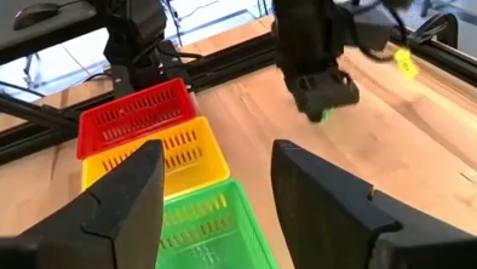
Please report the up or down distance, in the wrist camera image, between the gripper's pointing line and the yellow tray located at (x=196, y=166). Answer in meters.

down by 0.199

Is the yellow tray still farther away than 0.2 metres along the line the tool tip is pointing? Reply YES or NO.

YES.

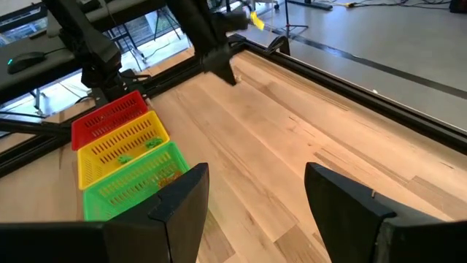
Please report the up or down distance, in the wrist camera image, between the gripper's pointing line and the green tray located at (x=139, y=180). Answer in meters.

down by 0.153

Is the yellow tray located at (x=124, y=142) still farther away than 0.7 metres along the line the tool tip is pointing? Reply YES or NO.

NO.

